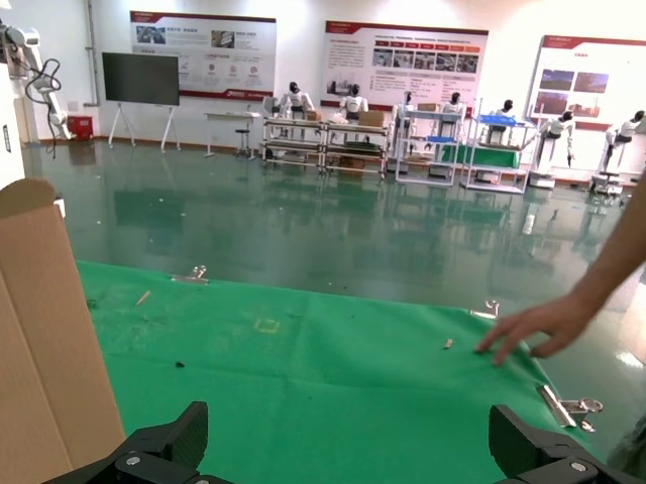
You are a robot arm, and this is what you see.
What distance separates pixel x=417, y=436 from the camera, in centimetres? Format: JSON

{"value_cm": 44.3}

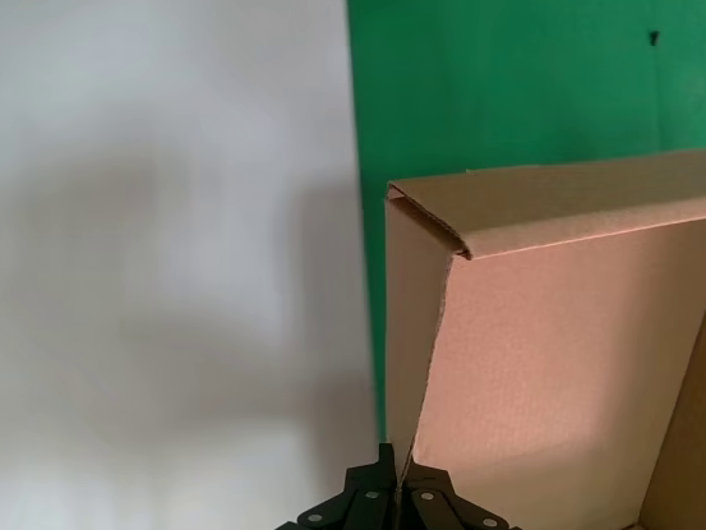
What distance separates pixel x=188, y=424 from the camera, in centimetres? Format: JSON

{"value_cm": 23.6}

